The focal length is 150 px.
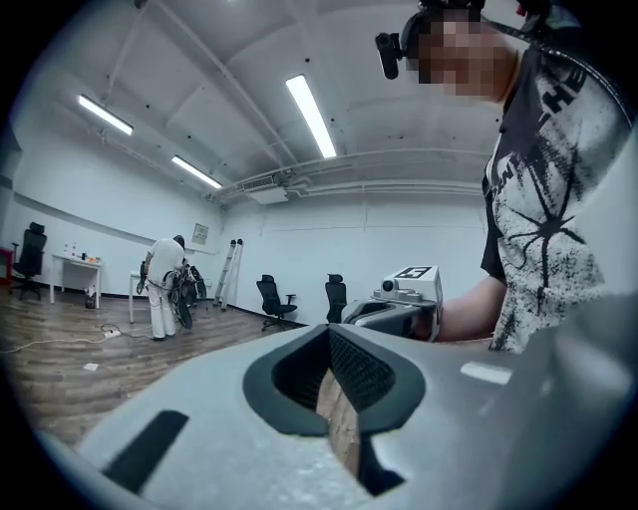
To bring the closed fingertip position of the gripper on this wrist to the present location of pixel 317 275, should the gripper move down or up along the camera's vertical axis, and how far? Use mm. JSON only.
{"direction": "down", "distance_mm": 424}

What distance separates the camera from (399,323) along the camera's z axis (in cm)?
15.0

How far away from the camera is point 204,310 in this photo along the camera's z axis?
122.02 inches

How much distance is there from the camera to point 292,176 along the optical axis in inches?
123.20

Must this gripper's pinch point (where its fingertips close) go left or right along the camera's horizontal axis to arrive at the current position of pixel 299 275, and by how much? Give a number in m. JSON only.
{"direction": "left", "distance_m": 0.519}

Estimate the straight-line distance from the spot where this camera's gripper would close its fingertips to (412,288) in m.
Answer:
0.16

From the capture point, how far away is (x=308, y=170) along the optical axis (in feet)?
9.84

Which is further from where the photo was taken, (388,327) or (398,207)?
(398,207)

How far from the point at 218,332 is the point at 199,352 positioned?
2.542 ft

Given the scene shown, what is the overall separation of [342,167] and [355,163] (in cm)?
27.9

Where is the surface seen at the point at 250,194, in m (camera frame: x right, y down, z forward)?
(-1.798, -1.463, 3.403)

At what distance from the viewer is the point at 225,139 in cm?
229.5

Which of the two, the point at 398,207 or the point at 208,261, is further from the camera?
the point at 208,261

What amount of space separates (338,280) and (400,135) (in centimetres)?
309.9

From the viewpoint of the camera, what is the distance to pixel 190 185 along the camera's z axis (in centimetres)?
330.2

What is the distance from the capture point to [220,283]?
3.79 metres

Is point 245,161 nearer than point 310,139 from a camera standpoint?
No

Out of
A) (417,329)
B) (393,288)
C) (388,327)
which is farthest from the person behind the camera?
(393,288)

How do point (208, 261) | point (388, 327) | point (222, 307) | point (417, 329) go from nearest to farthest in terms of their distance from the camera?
point (388, 327) < point (417, 329) < point (222, 307) < point (208, 261)

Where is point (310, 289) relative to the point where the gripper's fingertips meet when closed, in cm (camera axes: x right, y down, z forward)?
(-26.4, 72.7, 302.4)

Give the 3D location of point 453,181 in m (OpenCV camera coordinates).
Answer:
(2.263, -1.238, 1.961)

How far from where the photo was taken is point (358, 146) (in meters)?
2.71

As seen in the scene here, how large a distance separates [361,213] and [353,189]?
56.8 cm

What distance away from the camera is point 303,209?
3589 mm

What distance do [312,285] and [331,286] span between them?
0.67 m

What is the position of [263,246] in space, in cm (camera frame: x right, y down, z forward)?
(-154.8, -17.0, 378.2)

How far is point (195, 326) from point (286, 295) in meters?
1.92
